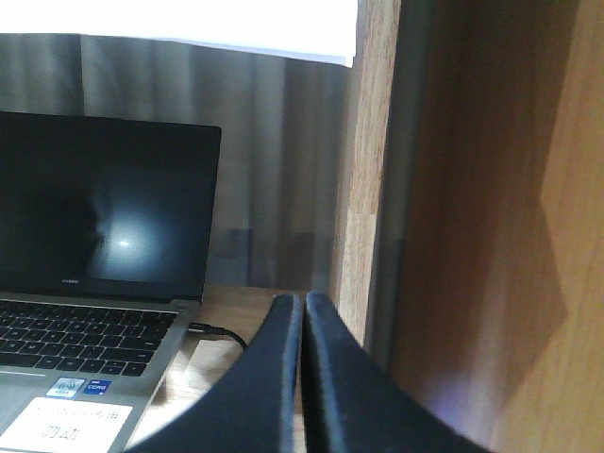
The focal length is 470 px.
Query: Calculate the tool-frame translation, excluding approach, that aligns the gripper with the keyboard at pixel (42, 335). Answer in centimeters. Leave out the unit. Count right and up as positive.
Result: (-24.4, -20.3)
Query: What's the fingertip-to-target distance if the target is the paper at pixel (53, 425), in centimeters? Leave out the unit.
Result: 31.6
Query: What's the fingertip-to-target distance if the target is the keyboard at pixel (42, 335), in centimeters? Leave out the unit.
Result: 42.4
